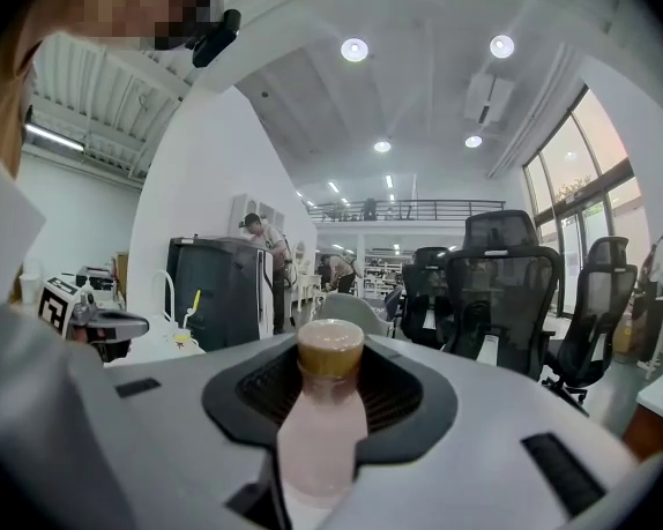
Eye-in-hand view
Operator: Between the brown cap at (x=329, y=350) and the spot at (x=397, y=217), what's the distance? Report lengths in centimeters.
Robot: Roughly 613.2 centimeters
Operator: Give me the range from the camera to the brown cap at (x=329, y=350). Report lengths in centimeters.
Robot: Roughly 8.5 centimeters
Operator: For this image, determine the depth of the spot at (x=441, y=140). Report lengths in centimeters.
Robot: Roughly 375.4 centimeters
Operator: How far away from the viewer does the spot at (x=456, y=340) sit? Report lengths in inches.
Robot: Roughly 29.7 inches
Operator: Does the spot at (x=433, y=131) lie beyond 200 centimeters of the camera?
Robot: Yes
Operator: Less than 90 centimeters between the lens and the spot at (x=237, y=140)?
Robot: No
